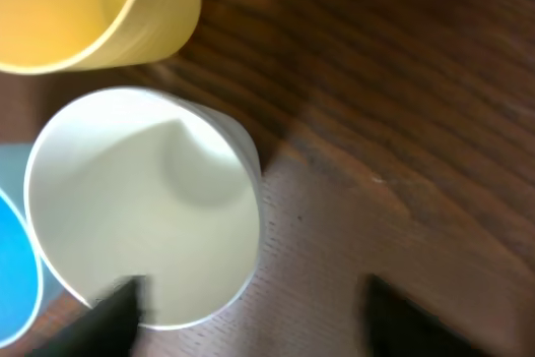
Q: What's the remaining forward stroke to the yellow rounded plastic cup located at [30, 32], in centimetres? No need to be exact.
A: 5 cm.
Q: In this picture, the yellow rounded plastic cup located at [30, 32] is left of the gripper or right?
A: Left.
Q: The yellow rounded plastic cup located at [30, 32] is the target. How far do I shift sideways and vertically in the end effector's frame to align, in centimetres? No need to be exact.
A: Left 7 cm, then up 7 cm.
